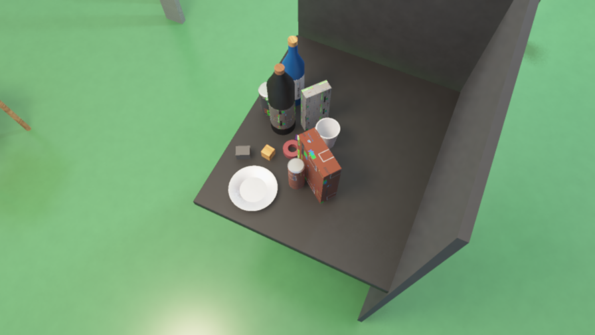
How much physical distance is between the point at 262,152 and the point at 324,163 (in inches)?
11.51

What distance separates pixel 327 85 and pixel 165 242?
120.7 cm

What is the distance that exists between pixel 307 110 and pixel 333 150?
0.578 feet

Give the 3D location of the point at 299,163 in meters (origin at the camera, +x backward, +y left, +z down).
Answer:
(-1.247, -0.007, -0.013)

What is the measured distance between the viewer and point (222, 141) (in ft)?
7.384

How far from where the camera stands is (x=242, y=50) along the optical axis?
99.93 inches

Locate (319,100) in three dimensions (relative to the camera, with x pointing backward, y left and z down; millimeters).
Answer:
(-1318, -72, -218)

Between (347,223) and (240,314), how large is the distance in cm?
84.7

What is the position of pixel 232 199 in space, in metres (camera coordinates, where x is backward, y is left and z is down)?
(-1.320, 0.212, 0.105)

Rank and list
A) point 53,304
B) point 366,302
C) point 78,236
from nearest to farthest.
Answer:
point 366,302
point 53,304
point 78,236

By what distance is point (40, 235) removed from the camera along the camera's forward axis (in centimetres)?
202.0

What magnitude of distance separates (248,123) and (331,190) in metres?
0.417

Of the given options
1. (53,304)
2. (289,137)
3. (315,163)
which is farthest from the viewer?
(53,304)

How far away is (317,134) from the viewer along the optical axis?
3.957ft

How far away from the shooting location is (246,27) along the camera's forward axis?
8.609ft

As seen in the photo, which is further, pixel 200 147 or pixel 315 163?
pixel 200 147

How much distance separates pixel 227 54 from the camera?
8.291 feet

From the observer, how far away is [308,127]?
1.440 meters

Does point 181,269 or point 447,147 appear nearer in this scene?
point 447,147

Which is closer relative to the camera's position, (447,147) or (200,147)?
(447,147)

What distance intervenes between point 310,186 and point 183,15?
1805 millimetres

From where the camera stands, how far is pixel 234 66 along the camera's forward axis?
2.483 metres

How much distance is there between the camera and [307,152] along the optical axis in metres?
1.185
